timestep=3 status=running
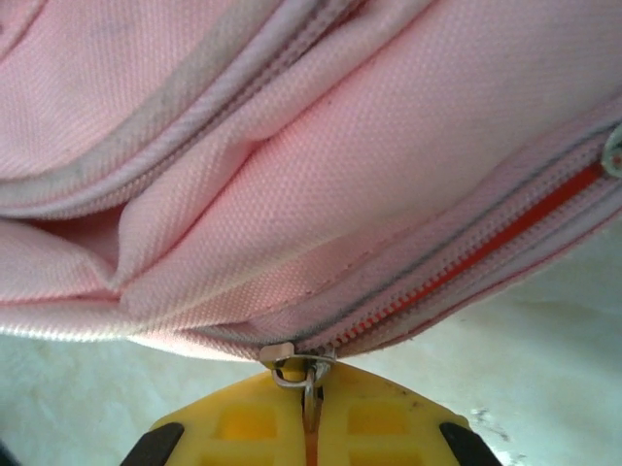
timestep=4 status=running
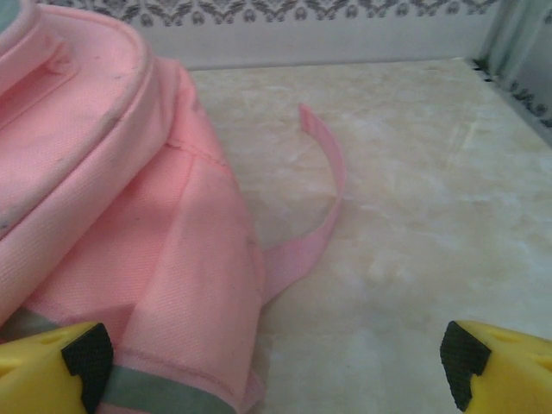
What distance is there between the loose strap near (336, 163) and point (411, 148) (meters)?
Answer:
0.067 m
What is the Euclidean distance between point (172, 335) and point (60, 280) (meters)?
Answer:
0.037 m
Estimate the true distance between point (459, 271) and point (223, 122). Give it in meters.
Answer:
0.228 m
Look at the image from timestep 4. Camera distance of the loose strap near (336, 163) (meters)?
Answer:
0.271 m
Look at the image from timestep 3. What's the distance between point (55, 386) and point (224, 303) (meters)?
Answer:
0.268 m
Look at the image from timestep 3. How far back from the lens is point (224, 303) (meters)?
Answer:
0.080 m
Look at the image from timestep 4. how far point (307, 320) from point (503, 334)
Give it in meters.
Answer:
0.112 m
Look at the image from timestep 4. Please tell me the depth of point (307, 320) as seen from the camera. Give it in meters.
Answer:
0.182 m
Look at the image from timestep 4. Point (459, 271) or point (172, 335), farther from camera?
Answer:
Point (459, 271)
